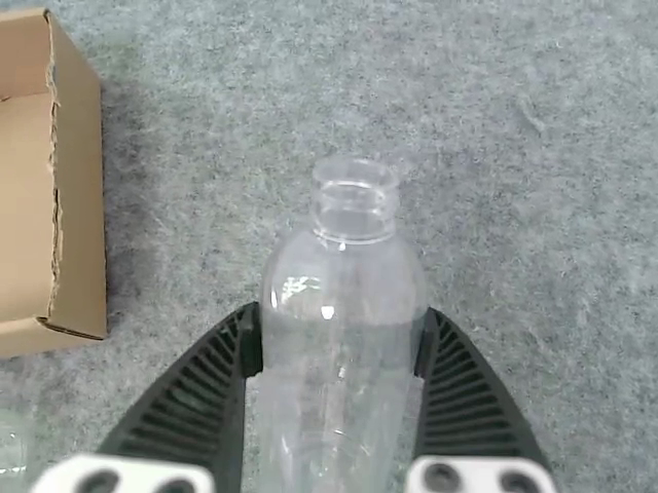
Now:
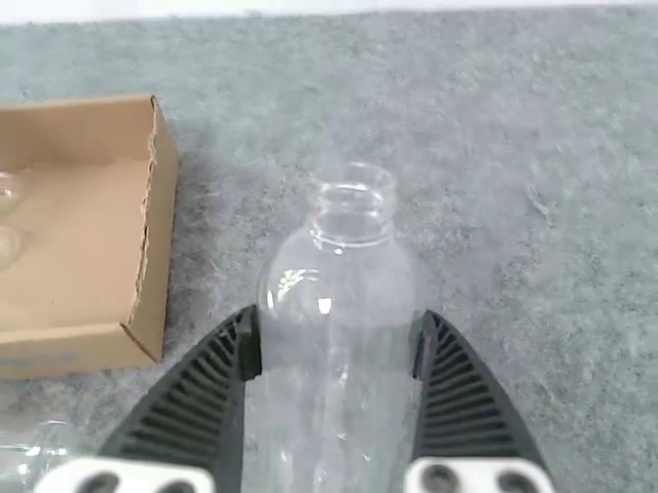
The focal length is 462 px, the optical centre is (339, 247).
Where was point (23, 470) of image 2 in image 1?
out of view
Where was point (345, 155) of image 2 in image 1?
[304, 67]
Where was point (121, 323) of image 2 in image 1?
[39, 316]
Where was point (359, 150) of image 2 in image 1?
[320, 60]
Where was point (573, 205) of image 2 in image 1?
[572, 116]
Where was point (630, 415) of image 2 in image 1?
[626, 359]
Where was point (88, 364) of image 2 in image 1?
[21, 352]
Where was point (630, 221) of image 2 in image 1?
[637, 131]
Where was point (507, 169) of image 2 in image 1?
[496, 74]
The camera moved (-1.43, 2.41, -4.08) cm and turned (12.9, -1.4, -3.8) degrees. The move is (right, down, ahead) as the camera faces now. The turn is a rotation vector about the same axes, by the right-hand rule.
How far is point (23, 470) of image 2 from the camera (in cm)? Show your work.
In image 1: out of view, so can't triangulate
Depth ≈ 22.5 cm
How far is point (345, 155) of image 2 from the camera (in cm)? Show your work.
In image 1: (304, 67)
Lens distortion: small
Without the rotation = (304, 67) rotated by (-12.9, 1.4, 3.8) degrees = (325, 178)
Parallax in y = 178 - 155 = 23 px
Pixels from centre = 178 - 247 = -69 px
Depth = (focal length * move down - pixels from centre * move ahead) / parallax = (462 * 2.41 - (-69) * (-4.08)) / 23 = (1113.42 - 281.52) / 23 = 831.9 / 23 = 36.2 cm
